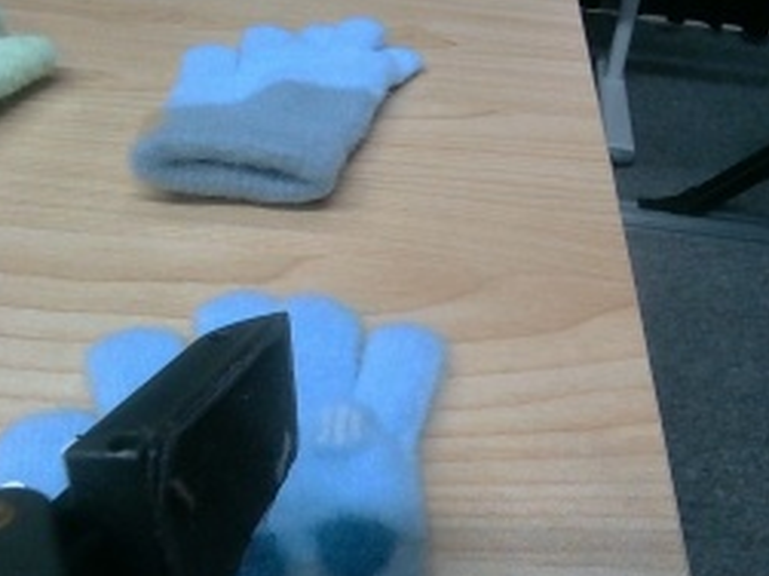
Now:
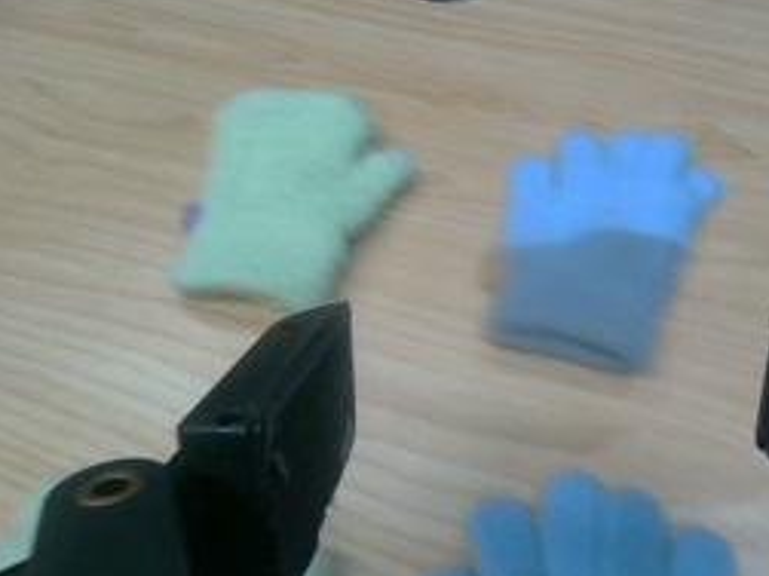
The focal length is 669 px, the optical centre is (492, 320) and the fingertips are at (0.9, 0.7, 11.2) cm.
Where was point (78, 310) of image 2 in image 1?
out of view
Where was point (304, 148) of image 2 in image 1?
out of view
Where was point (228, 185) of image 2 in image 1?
out of view
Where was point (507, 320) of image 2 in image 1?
[154, 150]
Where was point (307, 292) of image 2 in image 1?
out of view
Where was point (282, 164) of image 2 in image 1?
out of view
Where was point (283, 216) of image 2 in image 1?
out of view
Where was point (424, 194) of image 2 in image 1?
[76, 87]
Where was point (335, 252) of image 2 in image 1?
out of view
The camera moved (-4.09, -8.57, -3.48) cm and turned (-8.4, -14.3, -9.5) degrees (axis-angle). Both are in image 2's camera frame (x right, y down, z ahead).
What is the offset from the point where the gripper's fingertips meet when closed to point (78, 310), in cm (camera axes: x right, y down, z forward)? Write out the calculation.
Match in image 1: out of view, so can't triangulate
Depth: about 24.7 cm
Right of the camera = (x - centre x) * depth / focal length = (78 - 492) * 24.7 / 669 = -15.3 cm
Down from the camera = (y - centre y) * depth / focal length = (310 - 320) * 24.7 / 669 = -0.4 cm
Offset = (right, down, depth) - fingertips = (-15.3, -0.4, 24.7) - (0.9, 0.7, 11.2) = (-16.2, -1.1, 13.5) cm
Between the fingers? no
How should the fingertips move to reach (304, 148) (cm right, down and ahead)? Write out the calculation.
Match in image 1: out of view, so can't triangulate
Depth: about 27.0 cm
Right of the camera = (x - centre x) * depth / focal length = (304 - 492) * 27.0 / 669 = -7.6 cm
Down from the camera = (y - centre y) * depth / focal length = (148 - 320) * 27.0 / 669 = -6.9 cm
Offset = (right, down, depth) - fingertips = (-7.6, -6.9, 27.0) - (0.9, 0.7, 11.2) = (-8.5, -7.6, 15.8) cm
Between the fingers? no
